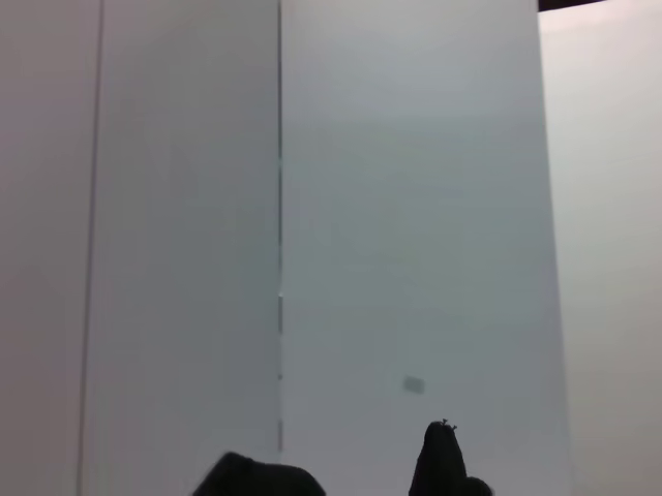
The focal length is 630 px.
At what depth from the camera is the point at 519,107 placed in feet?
3.010

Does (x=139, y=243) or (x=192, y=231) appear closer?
(x=139, y=243)

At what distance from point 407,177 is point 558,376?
350 millimetres

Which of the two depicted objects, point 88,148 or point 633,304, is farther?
point 633,304

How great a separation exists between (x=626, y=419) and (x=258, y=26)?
4.553ft

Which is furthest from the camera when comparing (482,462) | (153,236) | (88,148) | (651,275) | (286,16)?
(651,275)

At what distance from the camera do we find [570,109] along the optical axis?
5.732 ft

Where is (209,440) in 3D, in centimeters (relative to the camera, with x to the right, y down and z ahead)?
(-13.9, 23.2, 77.1)

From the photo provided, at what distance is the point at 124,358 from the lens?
62.5 centimetres

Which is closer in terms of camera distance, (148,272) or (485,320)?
(148,272)

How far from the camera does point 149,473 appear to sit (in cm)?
65.7

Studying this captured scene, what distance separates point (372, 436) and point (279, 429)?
0.139 meters

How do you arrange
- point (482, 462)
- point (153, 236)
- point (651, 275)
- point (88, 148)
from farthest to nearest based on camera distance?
point (651, 275) → point (482, 462) → point (153, 236) → point (88, 148)

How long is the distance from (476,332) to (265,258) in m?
0.319

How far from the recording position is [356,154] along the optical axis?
96.7cm

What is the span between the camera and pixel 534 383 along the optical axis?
2.810 feet

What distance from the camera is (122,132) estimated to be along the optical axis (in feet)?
2.091

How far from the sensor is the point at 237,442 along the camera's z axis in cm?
83.1

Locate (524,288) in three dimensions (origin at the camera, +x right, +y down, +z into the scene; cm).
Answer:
(27.8, 5.3, 87.8)

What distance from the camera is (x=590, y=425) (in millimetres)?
1697

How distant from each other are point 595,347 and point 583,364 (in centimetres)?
5.4

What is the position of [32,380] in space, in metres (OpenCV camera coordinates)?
(-0.236, 0.106, 0.516)

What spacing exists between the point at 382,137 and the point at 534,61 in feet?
0.795
